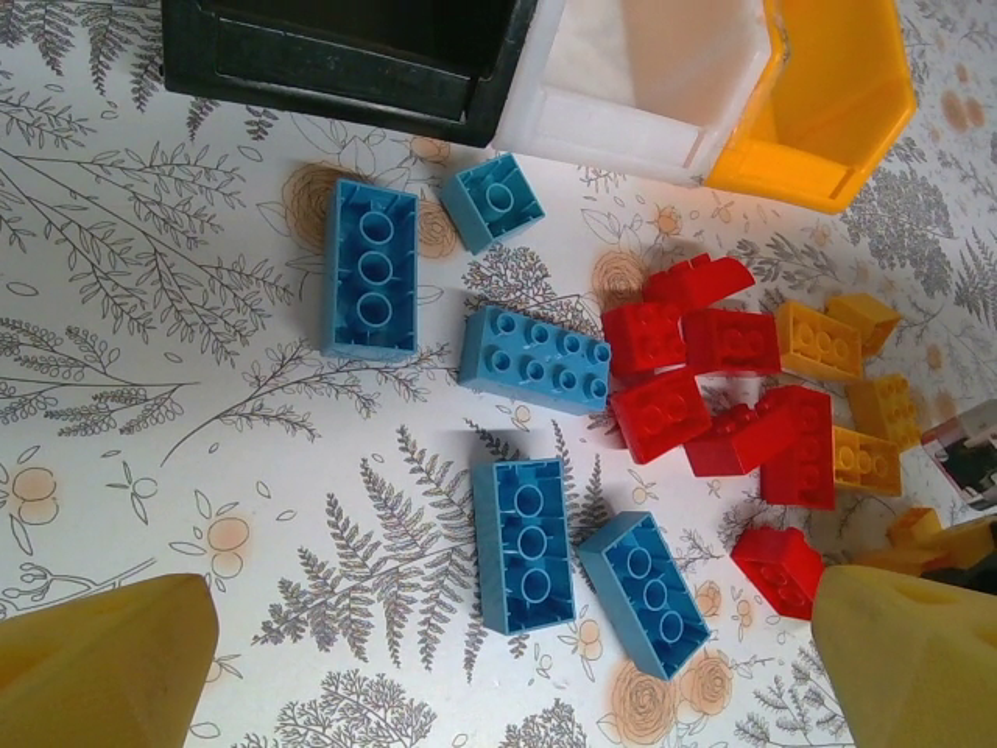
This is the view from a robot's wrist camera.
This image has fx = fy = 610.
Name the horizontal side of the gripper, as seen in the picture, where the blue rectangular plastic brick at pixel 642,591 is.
Right.
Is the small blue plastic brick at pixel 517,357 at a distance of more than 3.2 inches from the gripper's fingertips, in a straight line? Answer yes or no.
Yes.
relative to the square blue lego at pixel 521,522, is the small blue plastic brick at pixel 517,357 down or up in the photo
Up.
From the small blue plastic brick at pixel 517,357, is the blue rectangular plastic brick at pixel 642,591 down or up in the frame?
Down.
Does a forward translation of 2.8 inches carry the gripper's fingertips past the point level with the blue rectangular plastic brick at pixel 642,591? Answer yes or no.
No.
